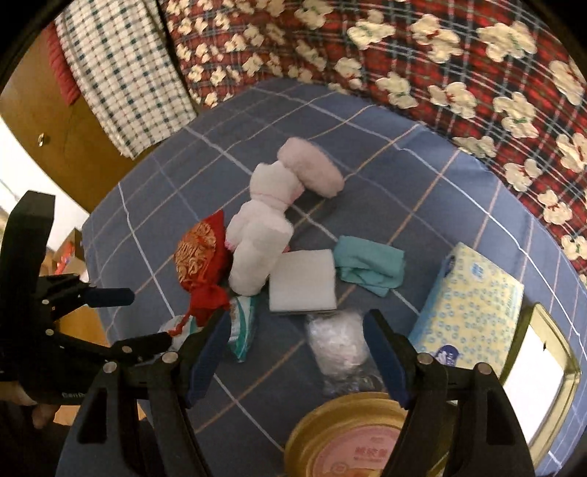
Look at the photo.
If you measured from the camera, would the surface at x=266, y=195 or the surface at x=338, y=90 be closer?
the surface at x=266, y=195
Measure the surface at x=349, y=439 to the surface at x=338, y=90, straight line.
0.530 m
I'd like to know the distance between the surface at x=413, y=160 and the surface at x=184, y=193.
0.329 m
